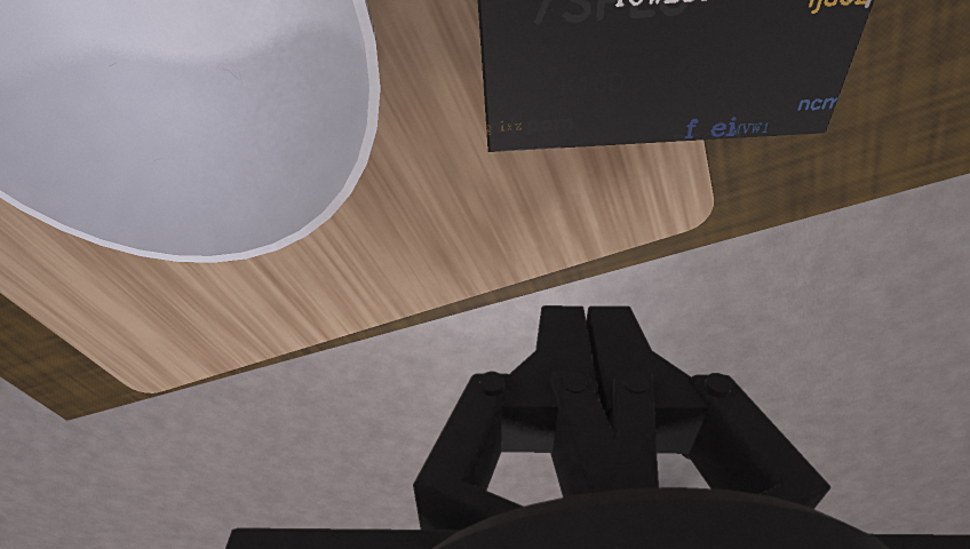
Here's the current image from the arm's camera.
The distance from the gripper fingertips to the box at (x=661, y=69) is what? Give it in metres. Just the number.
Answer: 0.076
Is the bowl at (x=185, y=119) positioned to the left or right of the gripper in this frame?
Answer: left
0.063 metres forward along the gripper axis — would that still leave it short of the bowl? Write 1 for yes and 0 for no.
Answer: 1
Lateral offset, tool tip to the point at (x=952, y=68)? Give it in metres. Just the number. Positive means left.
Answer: -0.153
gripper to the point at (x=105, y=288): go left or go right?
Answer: left
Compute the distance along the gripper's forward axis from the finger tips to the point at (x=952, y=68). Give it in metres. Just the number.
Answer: 0.124
